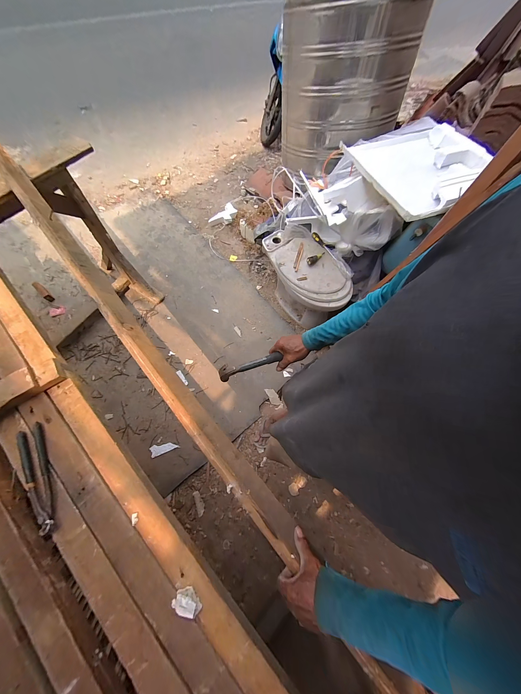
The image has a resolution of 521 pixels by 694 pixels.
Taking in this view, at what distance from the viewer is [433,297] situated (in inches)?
8.40

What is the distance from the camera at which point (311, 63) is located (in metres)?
1.306

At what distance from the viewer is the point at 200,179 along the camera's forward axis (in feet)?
6.957

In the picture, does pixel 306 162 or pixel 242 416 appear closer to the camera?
pixel 242 416

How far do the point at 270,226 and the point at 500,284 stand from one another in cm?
168.1

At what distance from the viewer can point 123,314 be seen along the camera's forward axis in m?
0.619

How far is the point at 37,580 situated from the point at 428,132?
89.67 inches

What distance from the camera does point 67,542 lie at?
17.56 inches

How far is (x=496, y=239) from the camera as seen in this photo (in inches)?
7.28

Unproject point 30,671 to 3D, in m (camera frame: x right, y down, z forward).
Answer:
(-0.418, 0.590, 0.398)

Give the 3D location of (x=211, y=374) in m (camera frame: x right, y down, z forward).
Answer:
(-0.303, 0.170, 1.351)

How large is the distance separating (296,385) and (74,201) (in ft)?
4.361

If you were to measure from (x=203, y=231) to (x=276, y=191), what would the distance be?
0.731 meters

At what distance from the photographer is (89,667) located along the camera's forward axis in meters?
0.394

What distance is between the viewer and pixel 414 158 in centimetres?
111.7

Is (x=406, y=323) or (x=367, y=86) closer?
(x=406, y=323)

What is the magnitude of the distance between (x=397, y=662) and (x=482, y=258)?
20.20 inches

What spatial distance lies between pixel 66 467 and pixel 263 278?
150.3 cm

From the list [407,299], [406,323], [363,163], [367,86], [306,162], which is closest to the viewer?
[406,323]

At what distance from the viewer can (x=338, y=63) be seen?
1259 mm

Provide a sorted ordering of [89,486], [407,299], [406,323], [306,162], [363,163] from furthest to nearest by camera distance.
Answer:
1. [306,162]
2. [363,163]
3. [89,486]
4. [407,299]
5. [406,323]

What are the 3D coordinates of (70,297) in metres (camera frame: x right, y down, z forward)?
(-1.308, -0.341, 1.512)

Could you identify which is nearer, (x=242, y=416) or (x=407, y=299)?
(x=407, y=299)
